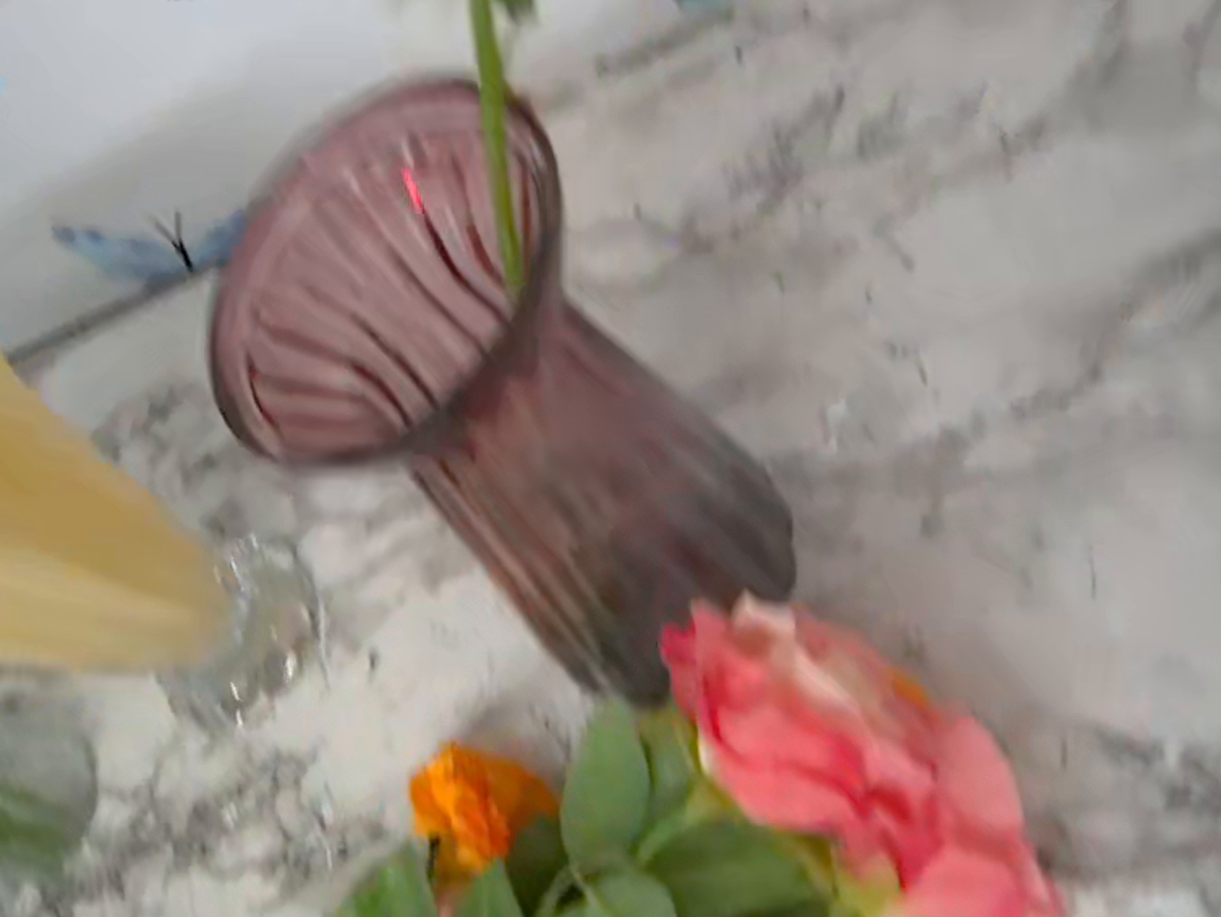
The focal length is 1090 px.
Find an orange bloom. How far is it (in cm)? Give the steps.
Pixel: (478, 796)
Opposite edges: (430, 840), (518, 763)
Span in the image = √((518 − 430)² + (840 − 763)²) = 117 px
Real span ≈ 4.5 cm
Depth = focal length × real span ÷ span in the image = 1090 × 4.5 ÷ 117 = 41.9 cm
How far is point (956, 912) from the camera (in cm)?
30.2
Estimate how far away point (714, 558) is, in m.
0.343
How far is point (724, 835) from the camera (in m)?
0.332
